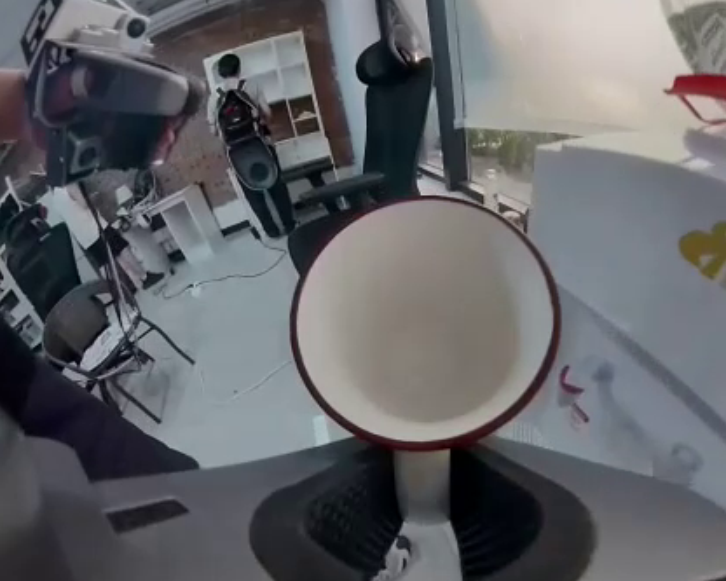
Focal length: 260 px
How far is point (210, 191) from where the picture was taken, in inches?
115.6 inches
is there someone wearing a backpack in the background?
Yes, there is.
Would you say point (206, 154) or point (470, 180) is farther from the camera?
point (206, 154)
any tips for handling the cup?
Grip it gently but securely and move it steadily so it doesn't slip and get damaged.
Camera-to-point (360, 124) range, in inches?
89.1 inches
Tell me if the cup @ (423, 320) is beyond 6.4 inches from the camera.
no
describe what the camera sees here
A white cup with a dark red rim is held close to the camera by a gripper, with a bright office behind it containing chairs, shelves and a person wearing a backpack.
